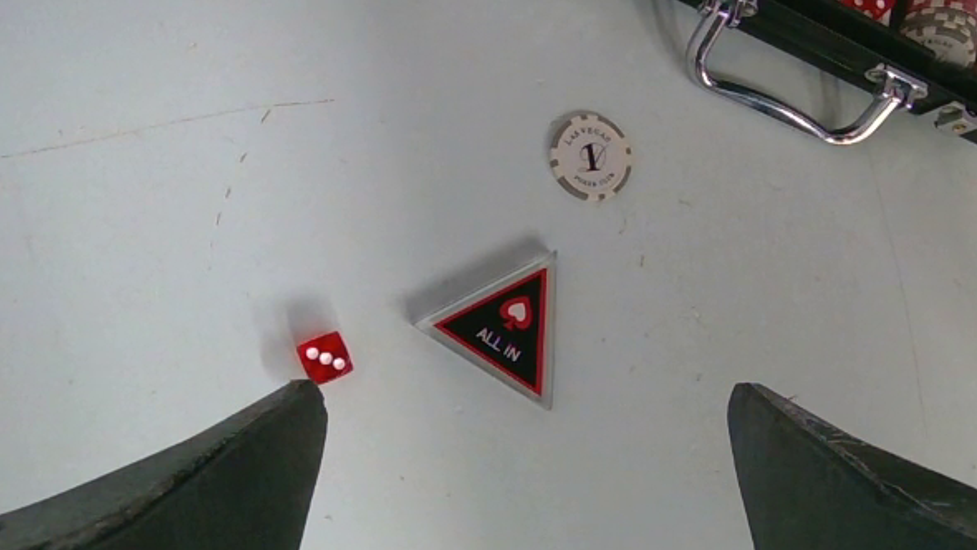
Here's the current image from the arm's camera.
which is nearer, the die located at (323, 353) or the white chip located at (591, 154)
The die.
Quick check: the white chip located at (591, 154) wider than 3.7 inches?
Nope.
